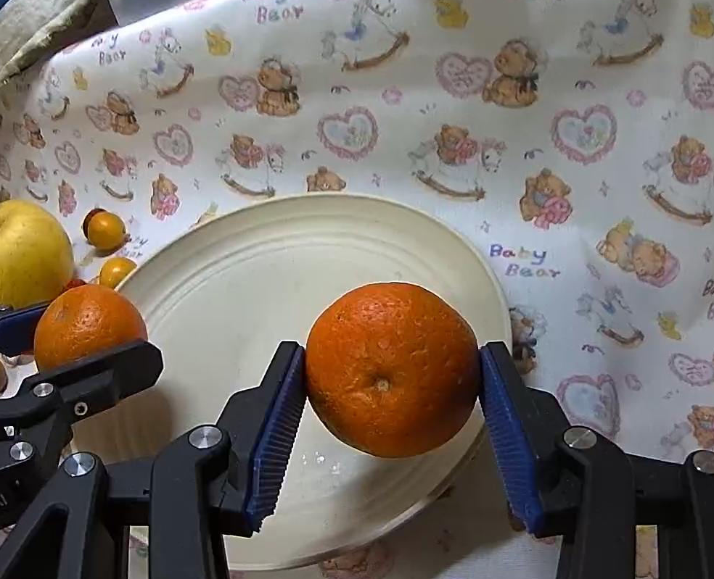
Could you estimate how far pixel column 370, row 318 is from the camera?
11.3 cm from the camera.
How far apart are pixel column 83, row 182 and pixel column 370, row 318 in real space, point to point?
34.6 cm or so.
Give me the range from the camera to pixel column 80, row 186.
Around 33.8 cm.
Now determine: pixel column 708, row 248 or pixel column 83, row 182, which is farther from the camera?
Pixel column 83, row 182 is deeper.
